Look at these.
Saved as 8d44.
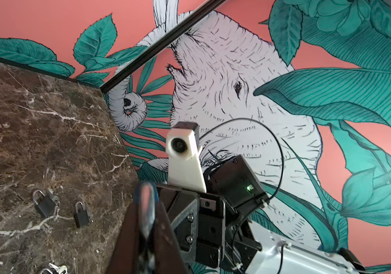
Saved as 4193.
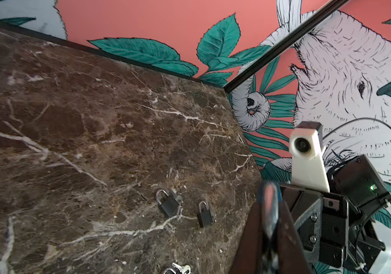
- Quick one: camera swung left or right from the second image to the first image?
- right
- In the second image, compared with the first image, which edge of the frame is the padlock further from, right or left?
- left
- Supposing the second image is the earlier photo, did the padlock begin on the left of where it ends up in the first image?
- no
